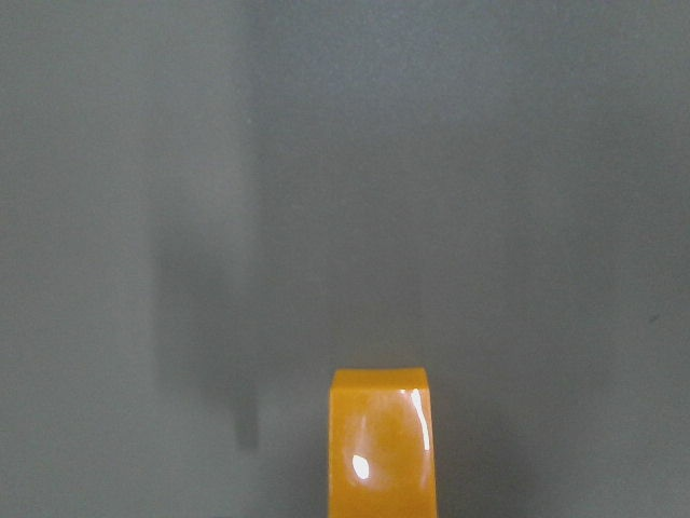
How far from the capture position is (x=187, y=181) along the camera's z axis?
171mm

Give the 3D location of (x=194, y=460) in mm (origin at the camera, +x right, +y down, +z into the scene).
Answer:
(-55, 74, 181)

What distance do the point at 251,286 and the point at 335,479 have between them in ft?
0.224

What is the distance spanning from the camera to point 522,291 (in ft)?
0.547

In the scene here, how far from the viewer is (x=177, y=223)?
0.568ft

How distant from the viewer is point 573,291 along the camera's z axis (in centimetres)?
16.5

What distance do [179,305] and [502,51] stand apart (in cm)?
13.8

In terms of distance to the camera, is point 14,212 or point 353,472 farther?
point 14,212

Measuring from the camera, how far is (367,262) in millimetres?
170

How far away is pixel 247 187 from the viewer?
0.170 meters

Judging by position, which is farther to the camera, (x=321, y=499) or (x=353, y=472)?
(x=321, y=499)

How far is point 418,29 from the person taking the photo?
0.161m

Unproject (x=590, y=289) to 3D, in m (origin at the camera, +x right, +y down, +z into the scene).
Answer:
(0.081, 0.011, 0.165)

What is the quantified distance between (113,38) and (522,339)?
17.2 centimetres

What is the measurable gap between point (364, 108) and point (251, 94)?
0.125ft

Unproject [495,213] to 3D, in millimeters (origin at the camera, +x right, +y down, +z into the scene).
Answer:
(49, -15, 165)

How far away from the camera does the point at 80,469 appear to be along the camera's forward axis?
0.607ft

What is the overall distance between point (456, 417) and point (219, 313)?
90 mm

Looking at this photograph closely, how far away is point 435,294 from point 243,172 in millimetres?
77

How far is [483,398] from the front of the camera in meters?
0.171
